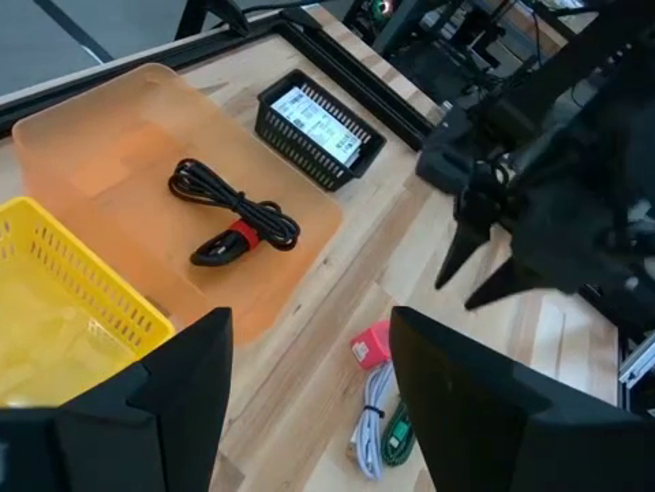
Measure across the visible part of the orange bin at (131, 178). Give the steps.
True size ≈ 26.5 cm
Edge pixels: (58, 103), (292, 291)
Size in the image = √((292 − 58)² + (291 − 103)²) = 300 px
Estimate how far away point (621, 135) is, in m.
0.213
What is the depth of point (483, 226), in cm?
31.0
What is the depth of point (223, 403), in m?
0.093
